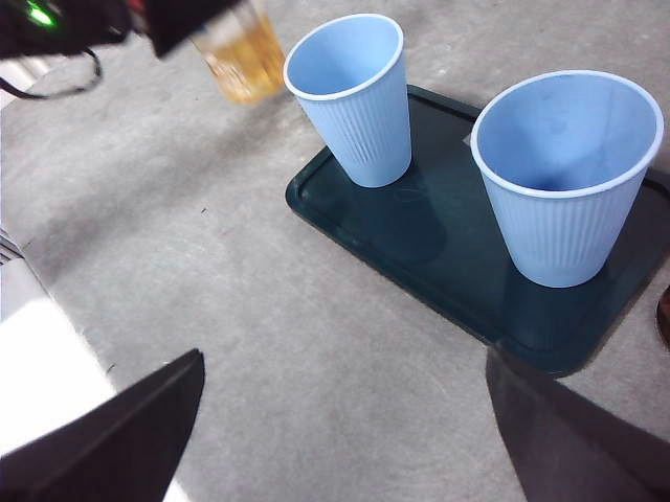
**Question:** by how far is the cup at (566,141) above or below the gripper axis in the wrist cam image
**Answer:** 3.1 cm up

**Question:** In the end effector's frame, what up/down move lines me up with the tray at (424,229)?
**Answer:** 4.0 cm down

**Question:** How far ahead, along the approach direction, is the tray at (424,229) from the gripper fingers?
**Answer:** Approx. 22.7 cm

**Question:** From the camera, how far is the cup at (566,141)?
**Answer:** Approx. 27.4 cm

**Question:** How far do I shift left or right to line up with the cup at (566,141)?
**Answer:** 12.8 cm to the right

